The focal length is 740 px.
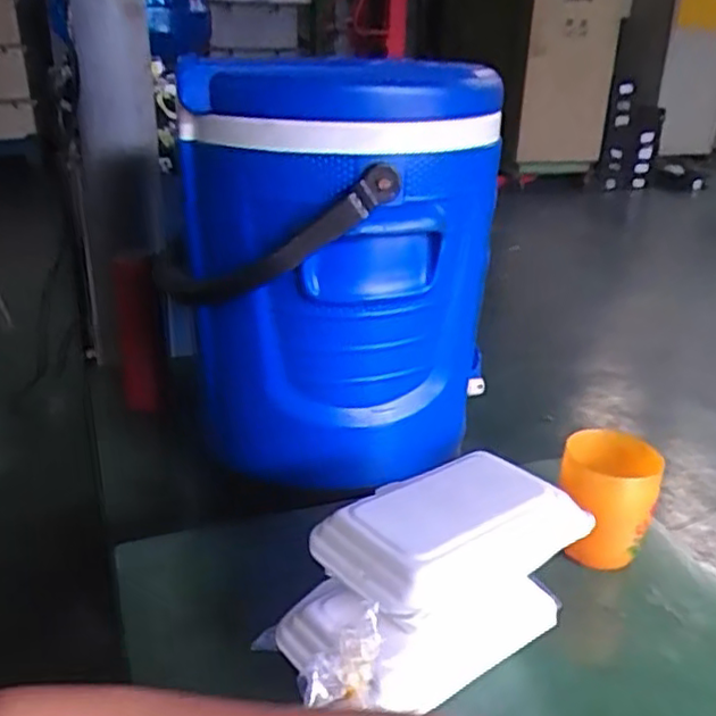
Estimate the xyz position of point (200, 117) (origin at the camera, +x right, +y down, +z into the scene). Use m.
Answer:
(-0.134, -0.205, 0.634)

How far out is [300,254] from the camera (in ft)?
1.99

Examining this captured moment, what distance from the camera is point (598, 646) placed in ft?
1.84

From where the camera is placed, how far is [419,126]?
24.18 inches

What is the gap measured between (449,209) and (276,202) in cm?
15.8

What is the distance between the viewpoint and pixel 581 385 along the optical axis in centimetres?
264.2

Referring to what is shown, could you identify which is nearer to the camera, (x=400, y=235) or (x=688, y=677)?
(x=688, y=677)

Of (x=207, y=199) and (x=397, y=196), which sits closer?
(x=397, y=196)

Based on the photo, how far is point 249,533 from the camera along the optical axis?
0.69m

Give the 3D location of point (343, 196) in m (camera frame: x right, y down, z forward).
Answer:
(-0.011, -0.128, 0.589)

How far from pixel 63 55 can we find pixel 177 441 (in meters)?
0.73

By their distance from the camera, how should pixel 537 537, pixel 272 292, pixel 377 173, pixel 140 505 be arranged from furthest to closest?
pixel 140 505, pixel 272 292, pixel 377 173, pixel 537 537

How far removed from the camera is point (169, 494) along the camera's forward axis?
1093 mm

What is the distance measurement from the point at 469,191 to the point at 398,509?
1.064 ft

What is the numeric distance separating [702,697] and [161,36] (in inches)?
42.95

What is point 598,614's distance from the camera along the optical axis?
1.943 feet

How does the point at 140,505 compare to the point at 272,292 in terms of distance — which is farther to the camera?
the point at 140,505

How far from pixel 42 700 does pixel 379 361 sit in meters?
0.45

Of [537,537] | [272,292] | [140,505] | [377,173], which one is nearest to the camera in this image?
[537,537]

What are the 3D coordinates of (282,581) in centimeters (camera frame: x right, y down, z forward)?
(-7.1, 21.0, 70.0)

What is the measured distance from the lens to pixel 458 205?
686 mm

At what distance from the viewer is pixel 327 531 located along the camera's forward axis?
0.51 m

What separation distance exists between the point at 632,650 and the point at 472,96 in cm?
47.3
